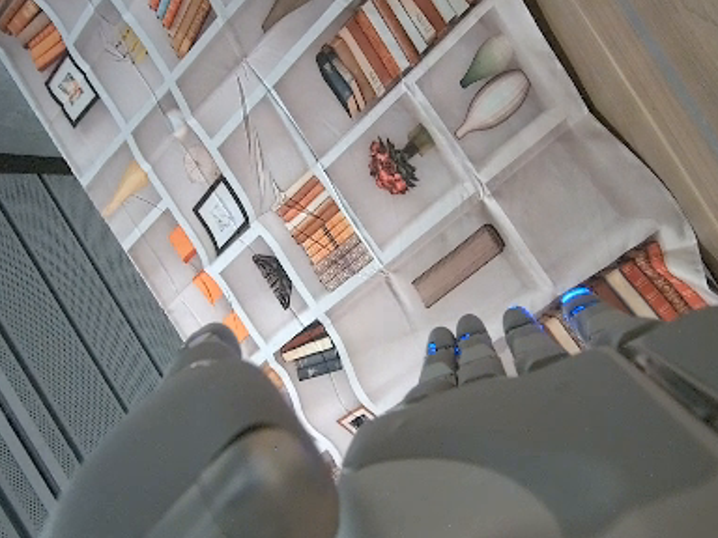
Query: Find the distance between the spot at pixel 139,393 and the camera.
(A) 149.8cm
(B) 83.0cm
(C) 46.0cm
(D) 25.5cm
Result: (A)
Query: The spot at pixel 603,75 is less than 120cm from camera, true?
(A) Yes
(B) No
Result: (A)
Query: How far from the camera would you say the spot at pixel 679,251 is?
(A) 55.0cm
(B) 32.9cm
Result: (A)
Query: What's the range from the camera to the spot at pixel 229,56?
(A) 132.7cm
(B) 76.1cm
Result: (B)
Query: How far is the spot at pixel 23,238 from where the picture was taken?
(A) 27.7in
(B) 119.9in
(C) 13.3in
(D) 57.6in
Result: (D)
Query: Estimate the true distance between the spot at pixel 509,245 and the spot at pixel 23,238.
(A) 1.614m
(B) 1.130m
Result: (A)
